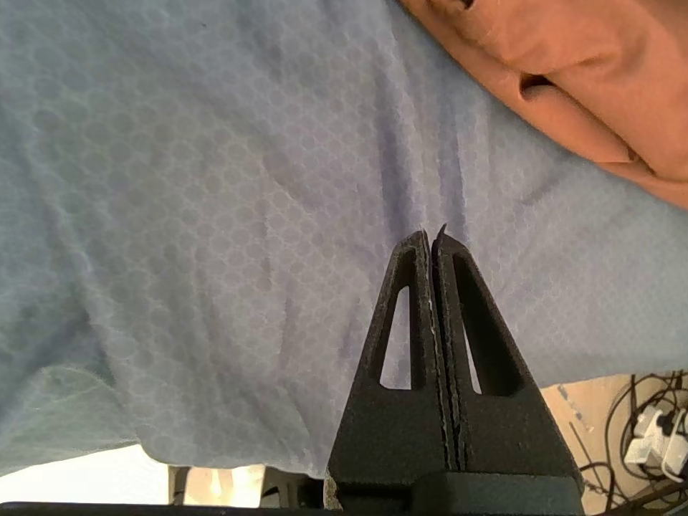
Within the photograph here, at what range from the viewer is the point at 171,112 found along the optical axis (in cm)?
18.1

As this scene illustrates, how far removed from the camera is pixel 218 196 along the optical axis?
0.626ft

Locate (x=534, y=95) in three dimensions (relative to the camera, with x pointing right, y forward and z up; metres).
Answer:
(0.098, 0.233, 0.084)

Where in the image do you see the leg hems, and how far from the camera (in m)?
(573,107), 0.246 m

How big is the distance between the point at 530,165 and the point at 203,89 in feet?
0.594

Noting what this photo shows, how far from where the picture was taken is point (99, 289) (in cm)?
15.9

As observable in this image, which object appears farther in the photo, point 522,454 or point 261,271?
point 261,271

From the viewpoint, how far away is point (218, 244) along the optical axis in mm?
193

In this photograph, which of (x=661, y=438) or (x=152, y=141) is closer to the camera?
(x=152, y=141)

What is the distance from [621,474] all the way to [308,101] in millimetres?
1193

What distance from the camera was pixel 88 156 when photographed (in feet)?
0.539

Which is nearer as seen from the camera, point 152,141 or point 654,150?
point 152,141

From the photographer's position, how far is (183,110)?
0.183 meters

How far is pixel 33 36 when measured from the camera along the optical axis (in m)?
0.160

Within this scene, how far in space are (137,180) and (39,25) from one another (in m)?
0.056

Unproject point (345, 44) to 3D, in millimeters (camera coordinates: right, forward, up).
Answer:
(1, 209, 95)

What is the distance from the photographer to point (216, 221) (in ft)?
0.627

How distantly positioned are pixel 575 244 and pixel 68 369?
0.881 feet
